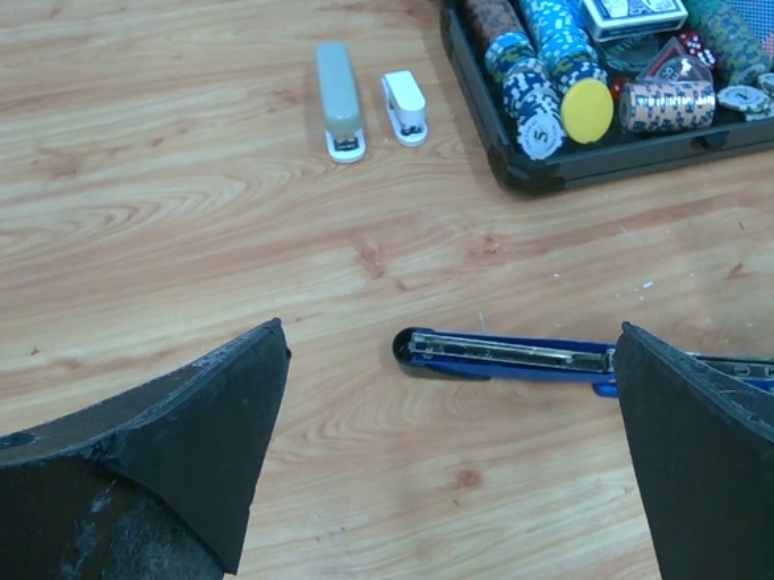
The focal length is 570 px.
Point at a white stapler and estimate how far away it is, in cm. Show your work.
Position in the image: (405, 99)
Edge pixels: (400, 71), (412, 145)
Span in the image = √((412 − 400)² + (145 − 71)²) = 75 px
Physical span ≈ 6.1 cm
Distance = focal length × physical span / span in the image = 570 × 6.1 / 75 = 46.4 cm
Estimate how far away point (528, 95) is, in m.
0.446
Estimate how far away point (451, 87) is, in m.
0.513
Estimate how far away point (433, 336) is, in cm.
37.1
